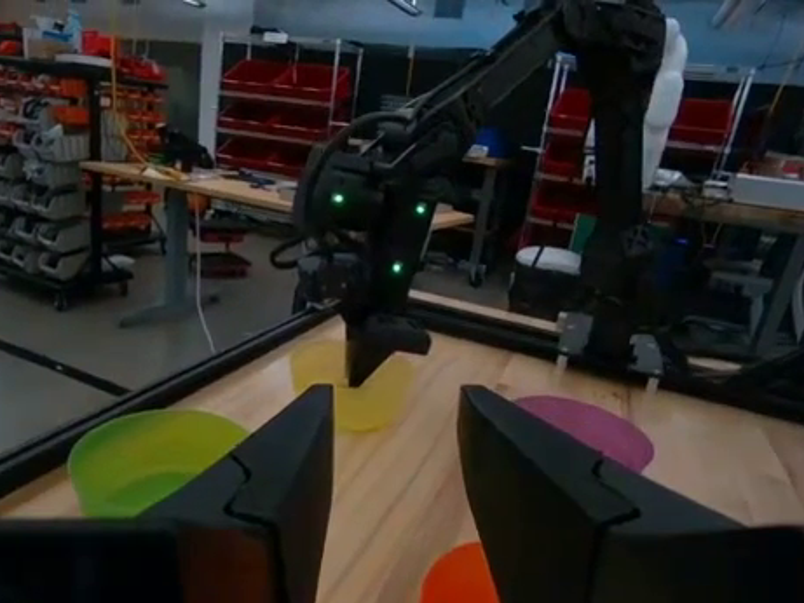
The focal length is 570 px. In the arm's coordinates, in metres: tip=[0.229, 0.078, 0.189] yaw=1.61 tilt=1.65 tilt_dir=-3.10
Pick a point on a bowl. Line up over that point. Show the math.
Bowl: pixel (360, 392)
Going straight down, the gripper lands: below the image
Error right in the image ≈ 0.017 m
Error up in the image ≈ 0.383 m
Image right, in the arm's axes = (cos(yaw), sin(yaw)) = (cos(1.61), sin(1.61)) = (-0.039, 0.999)
Image up, in the arm's axes = (-sin(yaw), cos(yaw)) = (-0.999, -0.039)
Move = error right × image right + error up × image up = 0.017 × (-0.039, 0.999) + 0.383 × (-0.999, -0.039) = (-0.383, 0.002) m
Goal = tip + move = (0.229, 0.078) + (-0.383, 0.002) = (-0.154, 0.080) m
Length of the move = √((-0.383)² + 0.002²) = 0.383 m
Lined up already (within 0.02 m)? 0.383 ≥ 0.02, so no
